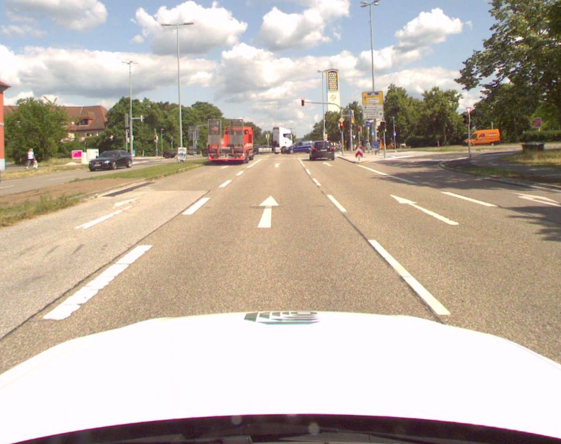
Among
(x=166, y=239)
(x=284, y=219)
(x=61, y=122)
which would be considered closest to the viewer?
(x=166, y=239)

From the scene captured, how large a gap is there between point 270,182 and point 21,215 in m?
9.58

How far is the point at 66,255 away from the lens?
6391 mm

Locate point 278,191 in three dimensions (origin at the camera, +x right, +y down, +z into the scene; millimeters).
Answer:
(-59, -1001, 14351)

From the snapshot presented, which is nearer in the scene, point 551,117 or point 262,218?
point 262,218

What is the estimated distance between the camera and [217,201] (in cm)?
1198

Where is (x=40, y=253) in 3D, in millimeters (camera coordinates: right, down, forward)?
(-3448, 422, 6572)

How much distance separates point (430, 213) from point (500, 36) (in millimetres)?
18448

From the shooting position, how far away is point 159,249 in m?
6.70

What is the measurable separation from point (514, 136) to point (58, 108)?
6462cm

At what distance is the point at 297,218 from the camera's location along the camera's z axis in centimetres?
922

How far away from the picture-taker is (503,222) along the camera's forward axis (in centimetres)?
852

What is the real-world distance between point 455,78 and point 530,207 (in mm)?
17928

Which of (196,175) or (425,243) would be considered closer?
(425,243)

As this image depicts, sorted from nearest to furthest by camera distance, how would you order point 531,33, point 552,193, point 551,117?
point 552,193 < point 531,33 < point 551,117

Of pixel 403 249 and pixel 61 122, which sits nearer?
pixel 403 249

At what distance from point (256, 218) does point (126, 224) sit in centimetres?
255

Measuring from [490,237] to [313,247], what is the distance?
9.50 ft

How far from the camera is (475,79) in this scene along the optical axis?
24.5m

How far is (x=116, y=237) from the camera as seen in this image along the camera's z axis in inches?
301

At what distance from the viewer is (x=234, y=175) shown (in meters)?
21.8

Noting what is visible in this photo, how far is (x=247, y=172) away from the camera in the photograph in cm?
2384

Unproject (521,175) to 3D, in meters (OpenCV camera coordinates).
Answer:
(9.51, -1.87, 17.79)
